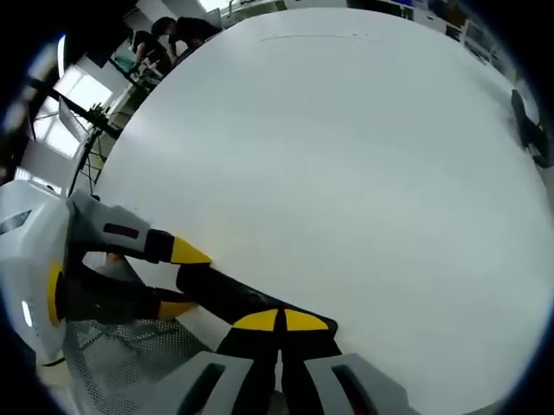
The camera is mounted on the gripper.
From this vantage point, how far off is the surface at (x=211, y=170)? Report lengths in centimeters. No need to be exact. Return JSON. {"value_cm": 19}
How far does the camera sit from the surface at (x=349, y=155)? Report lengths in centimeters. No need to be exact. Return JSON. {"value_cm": 15}
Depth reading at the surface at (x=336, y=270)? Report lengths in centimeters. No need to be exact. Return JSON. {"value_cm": 13}
